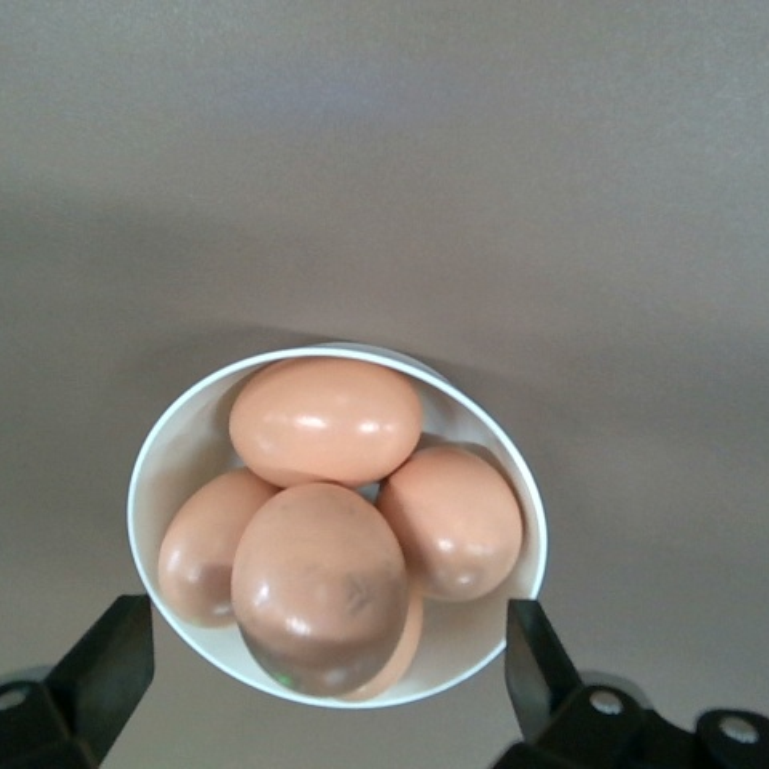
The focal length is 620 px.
Seen from the wrist camera, is moving the topmost egg located at (x=319, y=583) toward the bowl located at (x=164, y=481) a move to the right or to the left?
left
Would a 4 cm forward shift leave the gripper's fingertips short of the bowl located at (x=164, y=481)?
no
